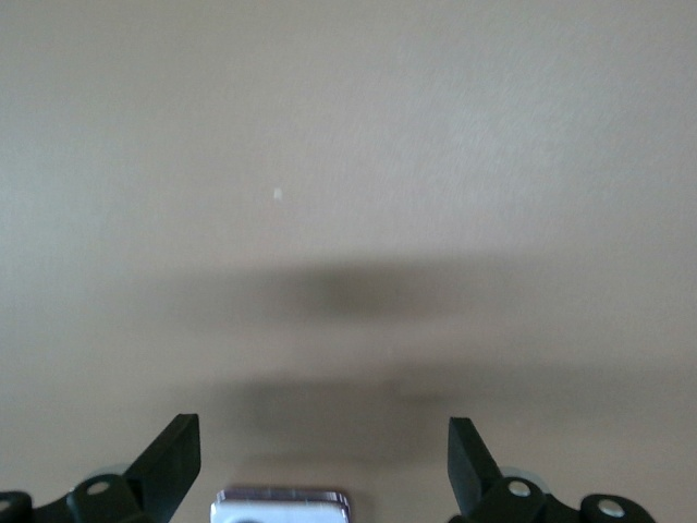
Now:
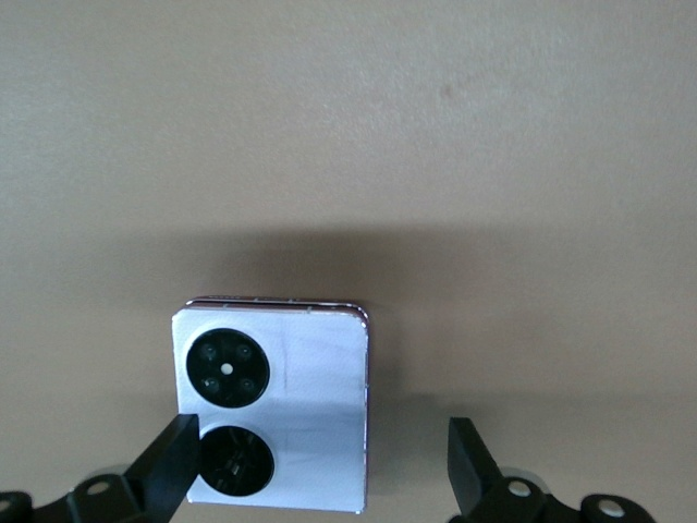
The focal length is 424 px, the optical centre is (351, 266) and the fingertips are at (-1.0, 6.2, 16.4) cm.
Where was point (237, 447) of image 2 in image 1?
out of view
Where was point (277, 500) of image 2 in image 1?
out of view
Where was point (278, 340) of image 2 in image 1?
out of view
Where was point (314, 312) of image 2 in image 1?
[309, 505]
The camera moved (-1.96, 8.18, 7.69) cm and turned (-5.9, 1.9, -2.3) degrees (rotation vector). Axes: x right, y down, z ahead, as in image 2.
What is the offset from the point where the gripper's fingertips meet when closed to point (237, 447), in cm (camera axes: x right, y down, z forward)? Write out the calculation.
Match in image 1: out of view, so can't triangulate
Depth by eye ≈ 15.4 cm
Right of the camera = (x - centre x) * depth / focal length = (237 - 351) * 15.4 / 424 = -4.1 cm
Down from the camera = (y - centre y) * depth / focal length = (447 - 266) * 15.4 / 424 = 6.6 cm
Offset = (right, down, depth) - fingertips = (-4.1, 6.6, 15.4) - (-1.0, 6.2, 16.4) = (-3.1, 0.4, -1.0) cm
Would the fingertips close on that exact spot? maybe
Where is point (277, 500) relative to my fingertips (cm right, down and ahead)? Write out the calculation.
Match in image 1: out of view, so can't triangulate
Depth by eye ≈ 15.9 cm
Right of the camera = (x - centre x) * depth / focal length = (277 - 351) * 15.9 / 424 = -2.8 cm
Down from the camera = (y - centre y) * depth / focal length = (500 - 266) * 15.9 / 424 = 8.8 cm
Offset = (right, down, depth) - fingertips = (-2.8, 8.8, 15.9) - (-1.0, 6.2, 16.4) = (-1.8, 2.6, -0.5) cm
Would the fingertips close on that exact spot? no
